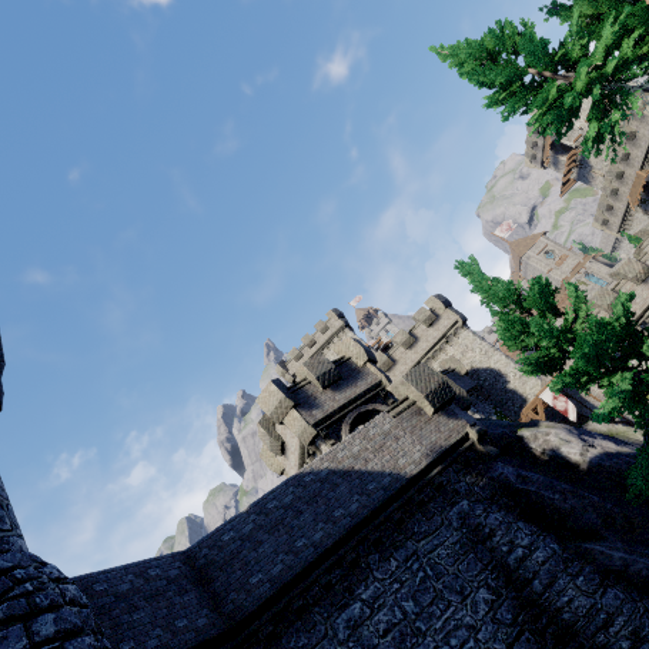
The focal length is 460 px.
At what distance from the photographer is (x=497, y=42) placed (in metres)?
20.4

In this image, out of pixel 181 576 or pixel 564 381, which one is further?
pixel 564 381

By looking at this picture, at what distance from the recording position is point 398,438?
16334 mm

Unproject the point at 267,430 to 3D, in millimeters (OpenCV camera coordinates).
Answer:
(-2967, 5622, 23870)

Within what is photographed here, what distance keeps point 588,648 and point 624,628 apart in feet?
3.71

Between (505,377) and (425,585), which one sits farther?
(505,377)

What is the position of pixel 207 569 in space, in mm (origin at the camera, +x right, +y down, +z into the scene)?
(-3300, 6995, 12734)

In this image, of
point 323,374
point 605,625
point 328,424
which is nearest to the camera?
point 605,625

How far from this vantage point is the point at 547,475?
16.1m

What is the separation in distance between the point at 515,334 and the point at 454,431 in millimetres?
4362

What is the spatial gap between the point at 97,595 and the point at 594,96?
22.7 metres

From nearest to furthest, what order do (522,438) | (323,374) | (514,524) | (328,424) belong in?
(514,524) < (522,438) < (328,424) < (323,374)

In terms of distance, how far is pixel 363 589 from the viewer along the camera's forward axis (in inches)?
512

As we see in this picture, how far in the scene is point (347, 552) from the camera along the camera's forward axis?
13.4 m

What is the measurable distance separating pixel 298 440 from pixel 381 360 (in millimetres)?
22197

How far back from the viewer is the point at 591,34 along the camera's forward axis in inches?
763

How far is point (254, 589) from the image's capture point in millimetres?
12420

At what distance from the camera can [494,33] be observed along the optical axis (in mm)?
20447

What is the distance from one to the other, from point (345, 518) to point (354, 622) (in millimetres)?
2784

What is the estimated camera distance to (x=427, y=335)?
1694 inches

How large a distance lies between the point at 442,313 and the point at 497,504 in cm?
2979

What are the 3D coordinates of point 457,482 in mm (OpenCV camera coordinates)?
(4674, 5590, 15738)

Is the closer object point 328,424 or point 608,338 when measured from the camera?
point 608,338
